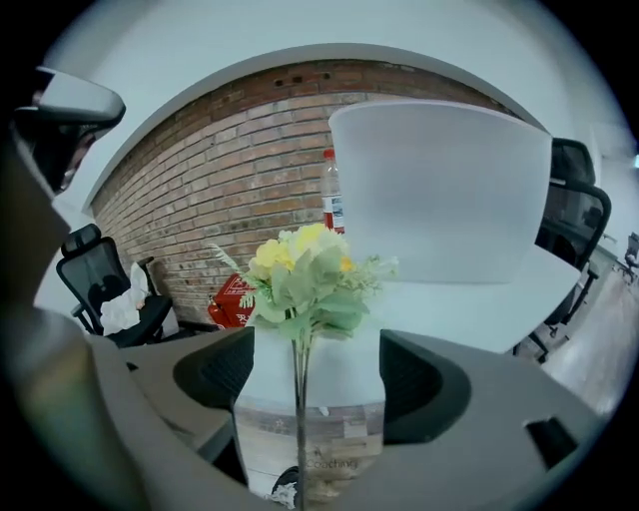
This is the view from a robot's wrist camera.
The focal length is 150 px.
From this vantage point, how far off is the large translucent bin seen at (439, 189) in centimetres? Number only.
13.0
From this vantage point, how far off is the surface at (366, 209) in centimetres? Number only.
17.7
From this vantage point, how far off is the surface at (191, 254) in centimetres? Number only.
69.7
